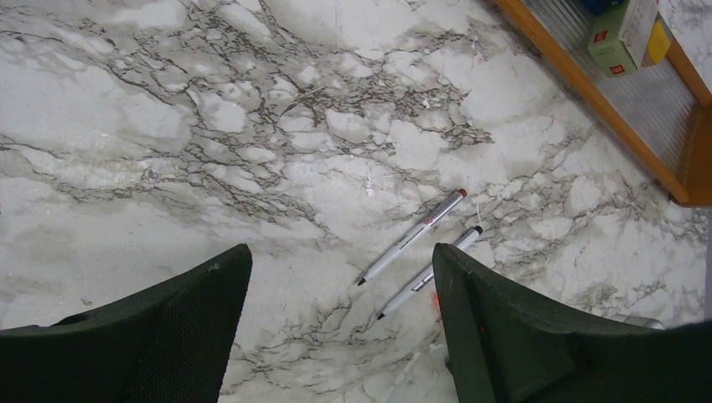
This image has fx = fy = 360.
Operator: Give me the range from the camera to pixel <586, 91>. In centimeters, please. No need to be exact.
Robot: 41 cm.
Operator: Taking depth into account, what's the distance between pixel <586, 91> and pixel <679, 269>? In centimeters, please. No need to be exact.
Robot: 39 cm.
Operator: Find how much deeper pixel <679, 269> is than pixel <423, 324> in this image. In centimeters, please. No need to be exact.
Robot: 25 cm.
